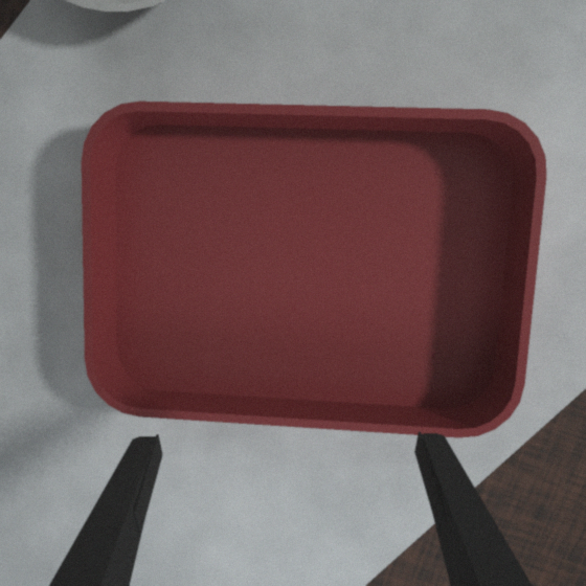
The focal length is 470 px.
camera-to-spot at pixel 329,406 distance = 227 millimetres
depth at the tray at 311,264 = 226 millimetres
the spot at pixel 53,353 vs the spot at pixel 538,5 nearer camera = the spot at pixel 538,5
